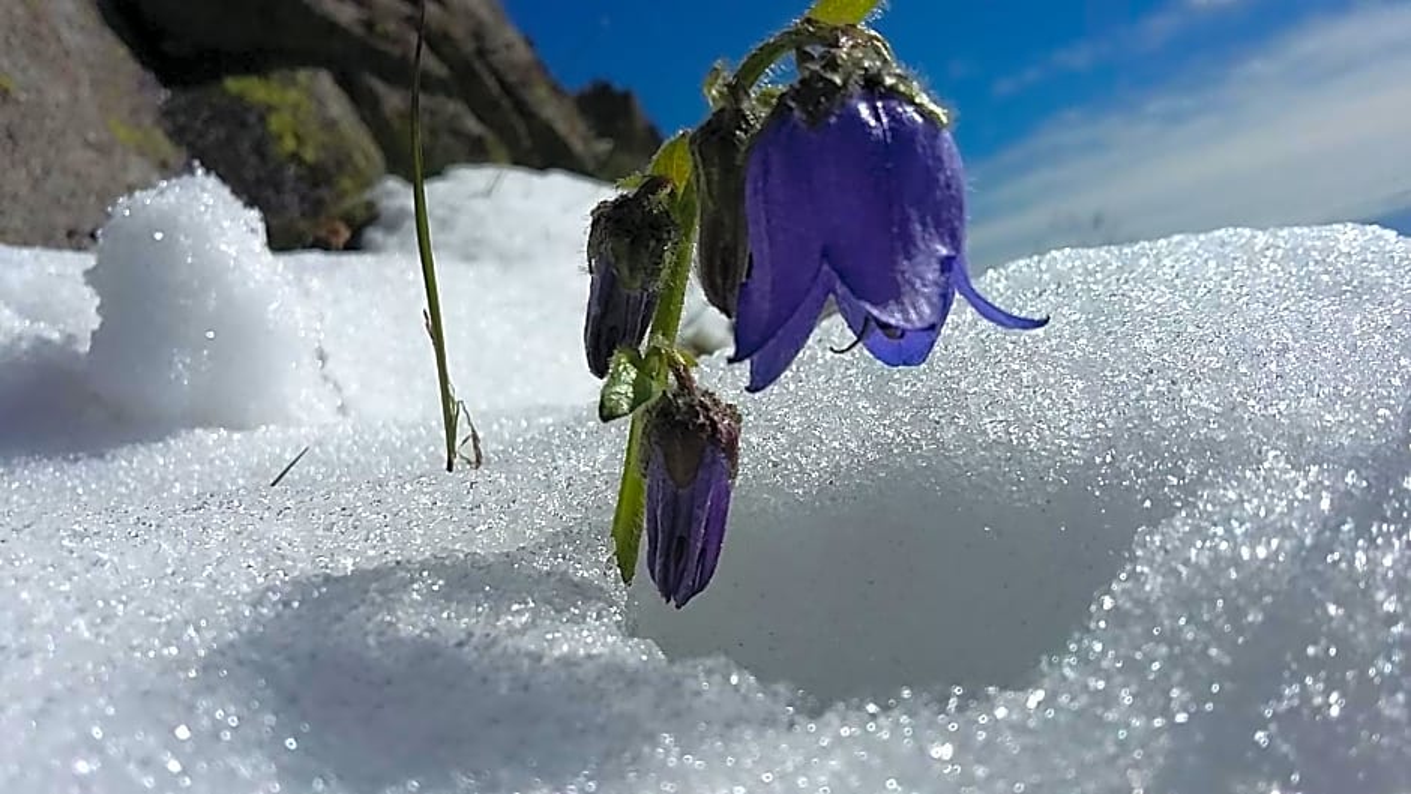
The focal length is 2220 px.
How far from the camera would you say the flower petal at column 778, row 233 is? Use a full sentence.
Relative to the camera, the flower petal at column 778, row 233 sits at a depth of 250 millimeters.
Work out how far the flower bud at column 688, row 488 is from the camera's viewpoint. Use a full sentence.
From the lens, the flower bud at column 688, row 488 is about 266 millimeters away.
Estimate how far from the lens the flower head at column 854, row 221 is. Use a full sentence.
The flower head at column 854, row 221 is at a depth of 248 millimeters.
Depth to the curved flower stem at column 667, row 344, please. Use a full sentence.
The distance between the lens and the curved flower stem at column 667, row 344 is 272 millimeters.
